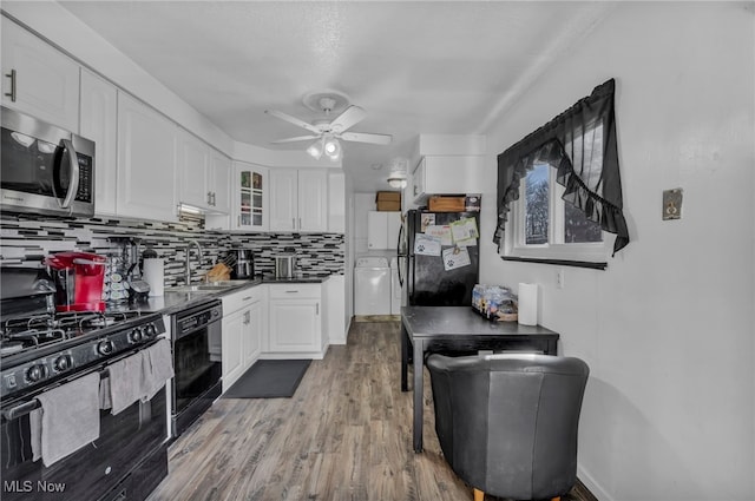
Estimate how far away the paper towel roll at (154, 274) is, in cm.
235.9
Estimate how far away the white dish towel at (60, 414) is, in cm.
117.6
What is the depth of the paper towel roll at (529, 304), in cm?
206.4
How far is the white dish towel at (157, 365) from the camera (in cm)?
167.8
